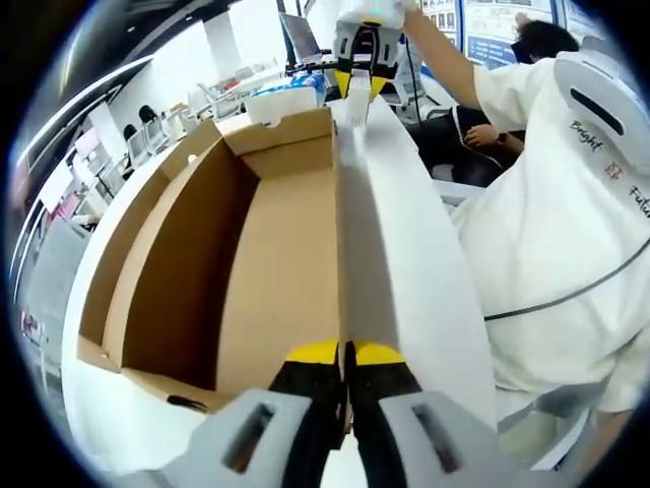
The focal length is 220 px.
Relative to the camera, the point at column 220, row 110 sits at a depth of 1866 millimeters.
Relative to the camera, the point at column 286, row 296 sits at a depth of 186 millimeters.
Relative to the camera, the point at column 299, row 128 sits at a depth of 235 millimeters.
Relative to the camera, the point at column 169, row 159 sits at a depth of 241 millimeters.
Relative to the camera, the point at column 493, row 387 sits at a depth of 112 millimeters.
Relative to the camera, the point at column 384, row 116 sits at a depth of 393 millimeters.
